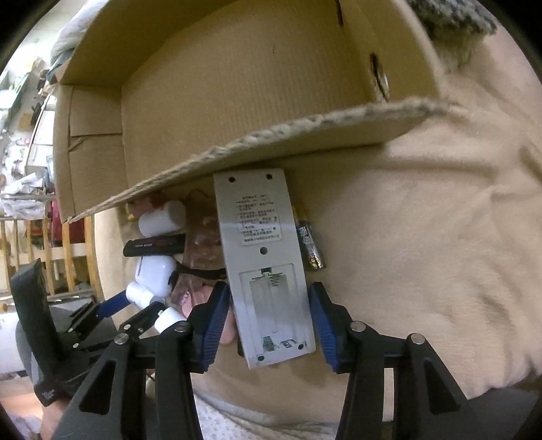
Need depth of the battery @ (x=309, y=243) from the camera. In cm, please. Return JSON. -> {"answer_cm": 10.2}
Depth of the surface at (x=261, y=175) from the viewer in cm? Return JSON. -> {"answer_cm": 9.8}
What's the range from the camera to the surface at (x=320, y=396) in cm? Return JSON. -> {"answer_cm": 10.3}
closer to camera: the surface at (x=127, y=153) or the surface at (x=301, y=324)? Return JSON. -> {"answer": "surface at (x=301, y=324)"}
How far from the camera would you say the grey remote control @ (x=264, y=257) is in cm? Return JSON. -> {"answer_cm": 9.9}
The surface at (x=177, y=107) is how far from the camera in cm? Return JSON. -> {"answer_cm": 13.2}
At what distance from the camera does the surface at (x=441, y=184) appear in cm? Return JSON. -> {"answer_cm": 6.9}
